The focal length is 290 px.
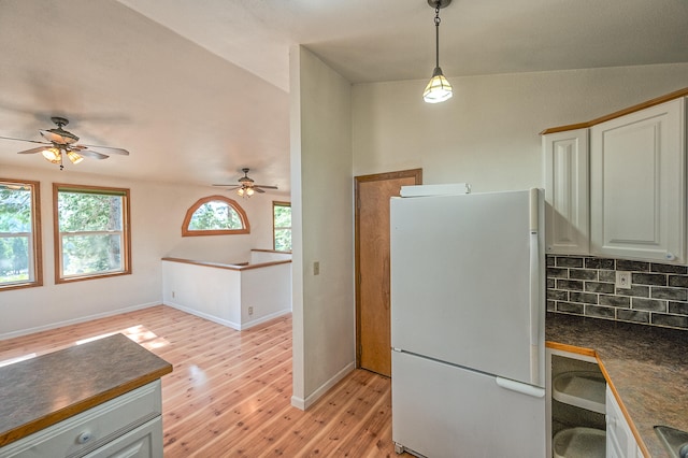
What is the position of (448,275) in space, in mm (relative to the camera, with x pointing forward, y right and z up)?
(1633, 584, -261)

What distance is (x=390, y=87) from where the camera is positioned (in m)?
2.67

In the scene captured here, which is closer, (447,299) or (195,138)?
(447,299)

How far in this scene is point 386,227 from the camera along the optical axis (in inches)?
106

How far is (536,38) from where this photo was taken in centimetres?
169

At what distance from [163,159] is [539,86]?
4528mm

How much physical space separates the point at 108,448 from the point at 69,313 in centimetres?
460

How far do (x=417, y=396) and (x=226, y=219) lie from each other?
5.93 m

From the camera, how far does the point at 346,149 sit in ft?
9.11

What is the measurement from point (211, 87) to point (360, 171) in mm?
1592

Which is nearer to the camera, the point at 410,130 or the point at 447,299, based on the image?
the point at 447,299

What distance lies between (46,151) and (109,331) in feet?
8.61

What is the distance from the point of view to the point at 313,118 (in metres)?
2.34

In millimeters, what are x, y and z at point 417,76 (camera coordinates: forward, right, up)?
(2475, 622, 1285)

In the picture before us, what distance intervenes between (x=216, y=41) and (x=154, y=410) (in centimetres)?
220

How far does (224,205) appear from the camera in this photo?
261 inches

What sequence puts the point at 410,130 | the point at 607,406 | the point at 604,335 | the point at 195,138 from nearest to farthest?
the point at 607,406
the point at 604,335
the point at 410,130
the point at 195,138

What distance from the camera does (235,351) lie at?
339cm

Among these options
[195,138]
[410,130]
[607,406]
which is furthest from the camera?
[195,138]

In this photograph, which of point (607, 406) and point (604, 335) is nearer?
point (607, 406)

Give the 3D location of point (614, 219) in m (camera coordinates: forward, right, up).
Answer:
(1.55, 1.43, 0.05)

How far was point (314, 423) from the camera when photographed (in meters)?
2.14

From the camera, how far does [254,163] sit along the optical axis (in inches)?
196
